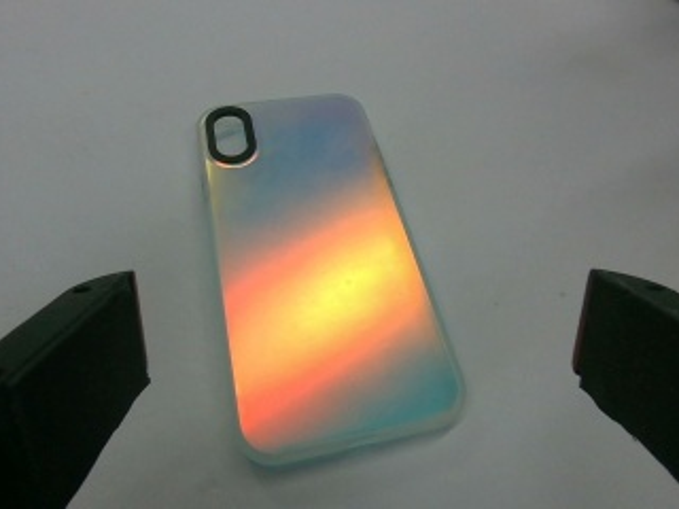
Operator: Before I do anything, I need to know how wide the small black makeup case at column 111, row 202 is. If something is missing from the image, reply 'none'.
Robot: none
